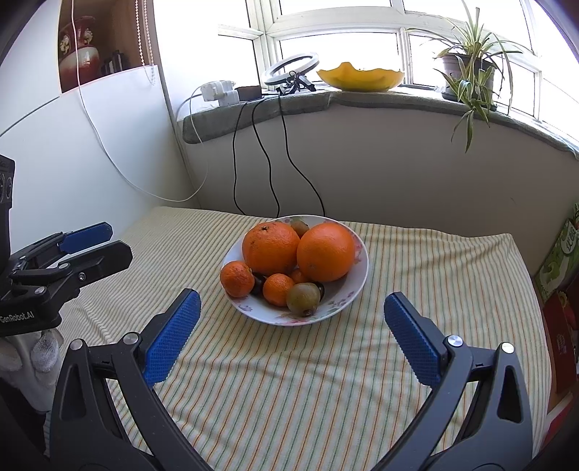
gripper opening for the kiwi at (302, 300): 3 centimeters.
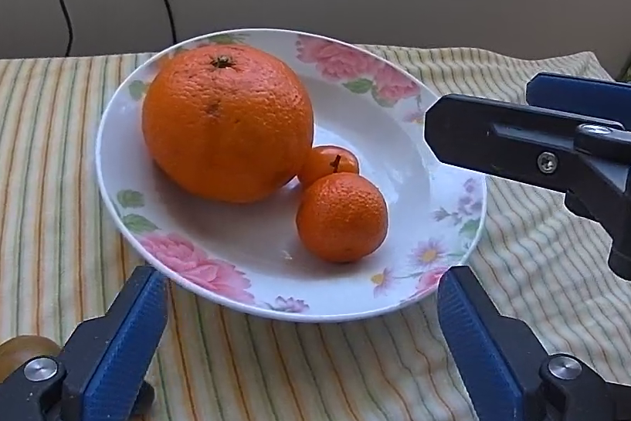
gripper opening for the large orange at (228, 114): 7 centimeters.
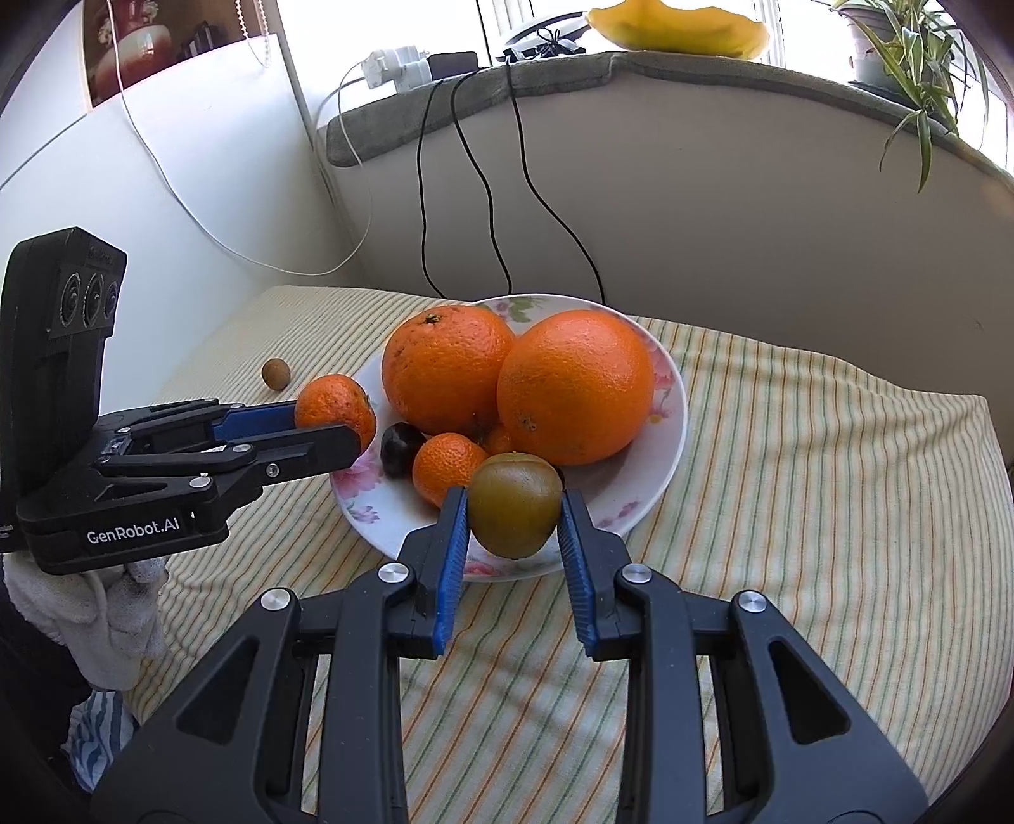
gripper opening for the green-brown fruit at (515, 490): 3 centimeters.
